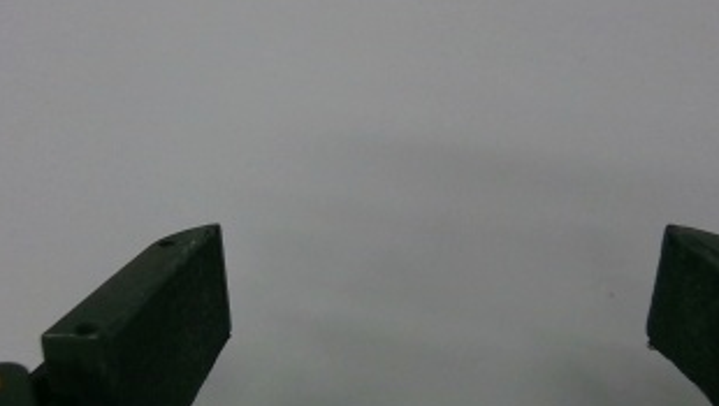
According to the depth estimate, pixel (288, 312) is 13.2 centimeters from the camera.
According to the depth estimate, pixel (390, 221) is 14.6 centimeters from the camera.
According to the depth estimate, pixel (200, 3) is 22.2 centimeters from the camera.
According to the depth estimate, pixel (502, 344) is 12.3 centimeters from the camera.
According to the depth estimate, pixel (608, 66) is 17.9 centimeters from the camera.
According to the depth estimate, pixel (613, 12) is 19.7 centimeters from the camera.
